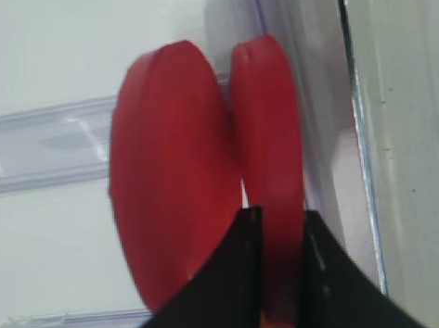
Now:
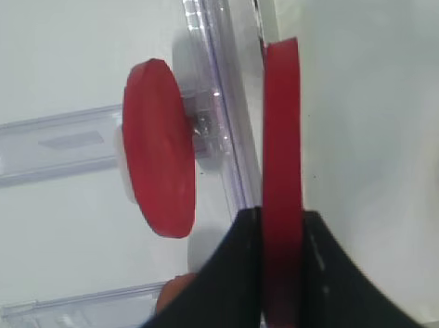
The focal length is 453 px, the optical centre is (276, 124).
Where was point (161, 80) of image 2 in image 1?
[182, 69]
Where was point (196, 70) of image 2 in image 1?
[238, 40]
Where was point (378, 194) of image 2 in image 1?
out of view
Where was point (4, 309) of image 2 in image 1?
[31, 321]
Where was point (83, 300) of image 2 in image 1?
[119, 317]
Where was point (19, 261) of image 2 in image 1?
[39, 275]
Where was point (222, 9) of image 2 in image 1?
out of view
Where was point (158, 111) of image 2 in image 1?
[177, 131]
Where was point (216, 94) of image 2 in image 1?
hidden
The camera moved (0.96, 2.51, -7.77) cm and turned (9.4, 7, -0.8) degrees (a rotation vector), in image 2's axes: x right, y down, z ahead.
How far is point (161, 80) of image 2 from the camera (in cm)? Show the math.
In image 1: (182, 69)
Lens distortion: small
Corrected for the turn = (182, 69) rotated by (-9.4, -7, 0.8) degrees = (123, 141)
Parallax in y = 141 - 80 = 61 px
Pixels from centre = 141 - 124 = 17 px
Depth = (focal length * move down - pixels from centre * move ahead) / parallax = (453 * 2.51 - 17 * (-7.77)) / 61 = (1137.03 - (-132.09)) / 61 = 1269.12 / 61 = 20.8 cm
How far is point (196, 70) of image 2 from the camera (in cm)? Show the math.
In image 1: (238, 40)
Lens distortion: small
Corrected for the turn = (238, 40) rotated by (-9.4, -7, 0.8) degrees = (183, 114)
Parallax in y = 114 - 70 = 44 px
Pixels from centre = 114 - 124 = -10 px
Depth = (focal length * move down - pixels from centre * move ahead) / parallax = (453 * 2.51 - (-10) * (-7.77)) / 44 = (1137.03 - 77.7) / 44 = 1059.33 / 44 = 24.1 cm
